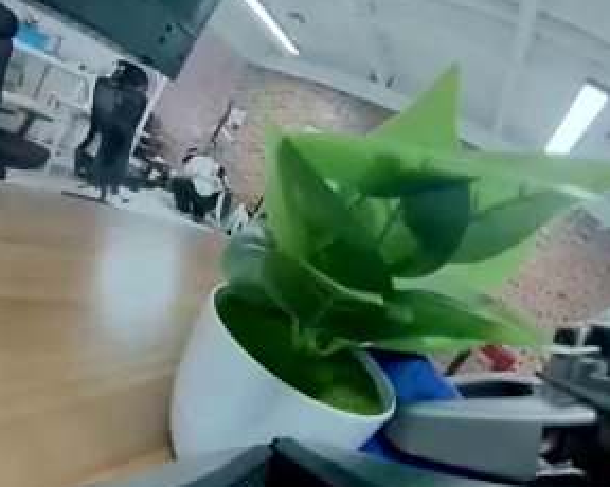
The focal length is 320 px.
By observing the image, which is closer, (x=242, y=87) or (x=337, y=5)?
(x=337, y=5)

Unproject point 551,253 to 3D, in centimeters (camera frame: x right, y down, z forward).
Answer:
(262.4, 2.6, 304.9)

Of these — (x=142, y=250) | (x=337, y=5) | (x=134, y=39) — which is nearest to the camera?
(x=142, y=250)

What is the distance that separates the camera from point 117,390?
0.479 ft

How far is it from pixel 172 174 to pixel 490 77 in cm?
343.9

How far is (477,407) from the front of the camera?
0.404 ft

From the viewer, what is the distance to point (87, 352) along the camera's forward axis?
0.517ft

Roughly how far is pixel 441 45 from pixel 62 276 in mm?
3529

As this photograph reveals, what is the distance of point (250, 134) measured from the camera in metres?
4.163

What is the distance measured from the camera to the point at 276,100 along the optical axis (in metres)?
4.227

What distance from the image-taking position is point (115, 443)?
0.377ft

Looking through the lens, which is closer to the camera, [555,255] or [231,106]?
[555,255]

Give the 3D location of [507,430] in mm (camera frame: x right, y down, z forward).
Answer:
(85, 73, 108)

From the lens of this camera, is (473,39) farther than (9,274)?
Yes

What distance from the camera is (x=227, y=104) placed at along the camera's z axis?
4.146m

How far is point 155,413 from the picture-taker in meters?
0.147

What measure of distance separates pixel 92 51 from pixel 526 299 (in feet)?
16.572

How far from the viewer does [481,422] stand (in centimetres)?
11.4

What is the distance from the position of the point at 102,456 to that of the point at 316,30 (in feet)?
13.937

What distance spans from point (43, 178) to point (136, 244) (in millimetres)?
2602

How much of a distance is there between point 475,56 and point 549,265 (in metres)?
2.186

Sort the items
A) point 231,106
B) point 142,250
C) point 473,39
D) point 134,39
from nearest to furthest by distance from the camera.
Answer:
point 142,250
point 134,39
point 473,39
point 231,106

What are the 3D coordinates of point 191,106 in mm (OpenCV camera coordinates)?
(-1410, -1796, 3892)
